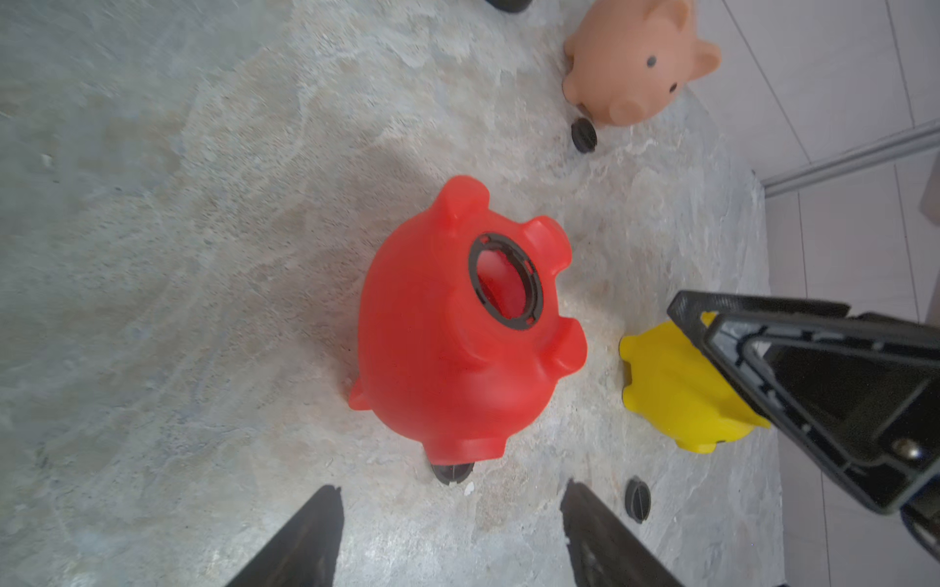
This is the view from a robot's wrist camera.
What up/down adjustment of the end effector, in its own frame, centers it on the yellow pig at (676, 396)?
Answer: In the end effector's frame, the vertical correction needed to align with the yellow pig at (676, 396) is 4.3 in down.
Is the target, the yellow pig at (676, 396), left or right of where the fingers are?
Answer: Going by the photo, right.
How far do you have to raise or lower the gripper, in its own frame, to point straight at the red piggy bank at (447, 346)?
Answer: Approximately 1.1 in up.
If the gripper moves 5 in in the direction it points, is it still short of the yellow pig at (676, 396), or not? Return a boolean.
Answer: true
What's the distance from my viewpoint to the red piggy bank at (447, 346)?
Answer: The red piggy bank at (447, 346) sits about 4.4 in away.
